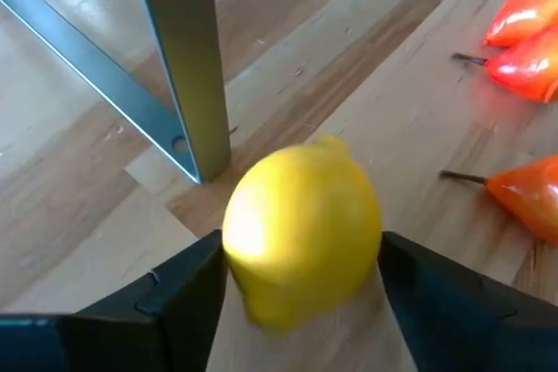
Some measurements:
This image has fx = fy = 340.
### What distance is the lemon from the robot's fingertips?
around 1.3 inches

